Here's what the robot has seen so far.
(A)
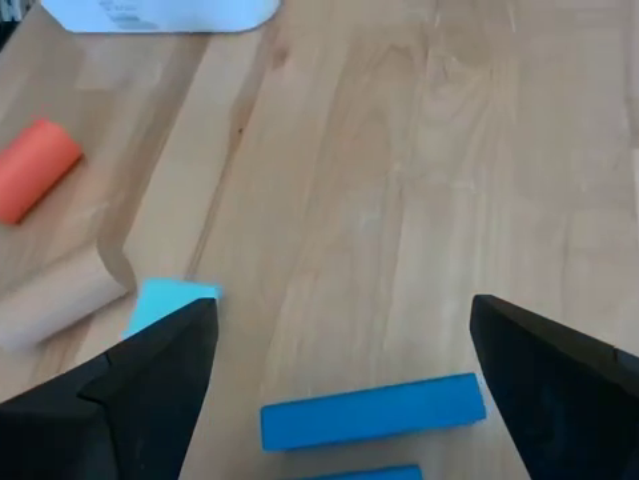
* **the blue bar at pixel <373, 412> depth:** 148 mm
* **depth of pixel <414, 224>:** 197 mm
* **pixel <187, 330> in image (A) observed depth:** 84 mm
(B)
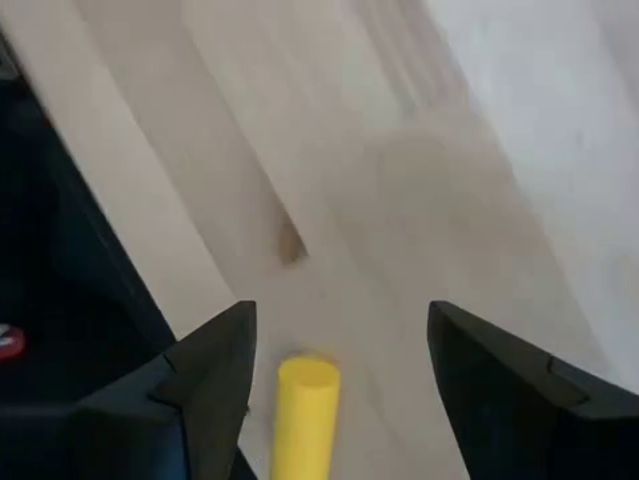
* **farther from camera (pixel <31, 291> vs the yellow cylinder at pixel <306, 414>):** pixel <31, 291>
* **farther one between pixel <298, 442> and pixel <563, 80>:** pixel <298, 442>
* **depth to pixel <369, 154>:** 192 mm
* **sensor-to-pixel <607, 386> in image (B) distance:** 64 mm
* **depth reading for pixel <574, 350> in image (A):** 77 mm
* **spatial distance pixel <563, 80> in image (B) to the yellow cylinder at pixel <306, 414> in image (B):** 176 mm
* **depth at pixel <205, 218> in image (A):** 219 mm
